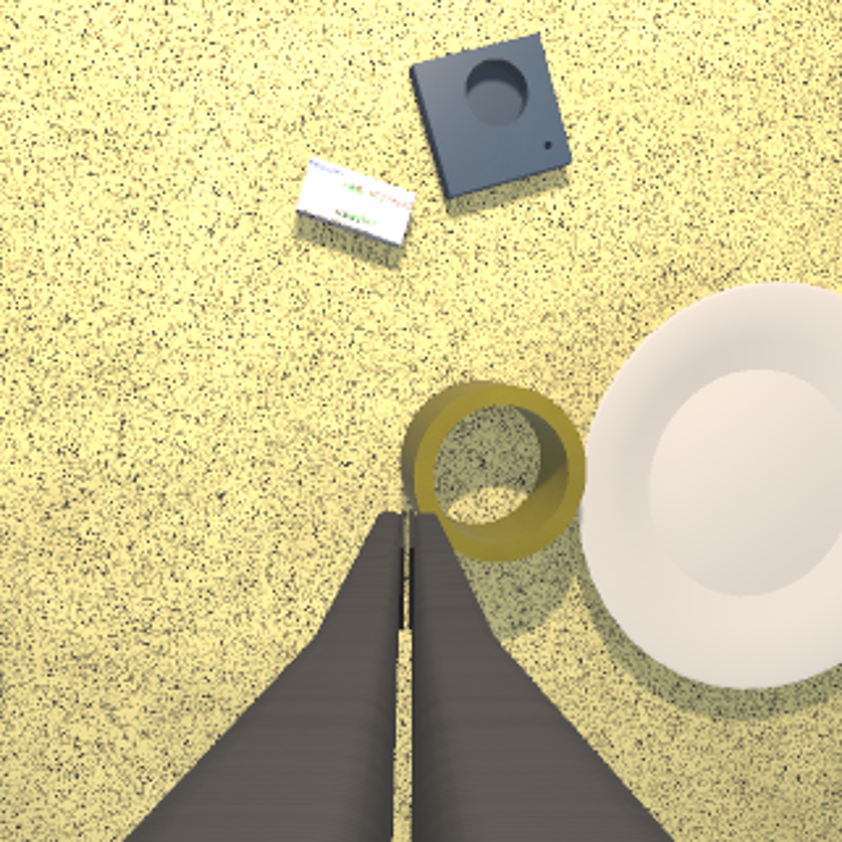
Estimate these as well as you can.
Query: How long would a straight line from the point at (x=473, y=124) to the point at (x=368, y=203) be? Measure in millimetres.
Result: 75 millimetres.
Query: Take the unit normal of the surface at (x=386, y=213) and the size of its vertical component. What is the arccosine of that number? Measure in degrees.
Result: 0 deg.
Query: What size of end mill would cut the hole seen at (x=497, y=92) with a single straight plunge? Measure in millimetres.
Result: 37 millimetres.
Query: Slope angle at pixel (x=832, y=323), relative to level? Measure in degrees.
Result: 21 deg.
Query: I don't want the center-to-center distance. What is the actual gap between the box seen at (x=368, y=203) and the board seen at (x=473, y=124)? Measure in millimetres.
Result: 19 millimetres.
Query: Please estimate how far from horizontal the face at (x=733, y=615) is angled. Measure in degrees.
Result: 18 deg.
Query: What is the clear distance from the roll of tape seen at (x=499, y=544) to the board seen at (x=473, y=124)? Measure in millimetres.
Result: 105 millimetres.
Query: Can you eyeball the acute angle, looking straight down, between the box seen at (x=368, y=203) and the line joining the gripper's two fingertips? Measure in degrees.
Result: 16 deg.
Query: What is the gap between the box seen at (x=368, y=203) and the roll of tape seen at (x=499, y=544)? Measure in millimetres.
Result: 86 millimetres.
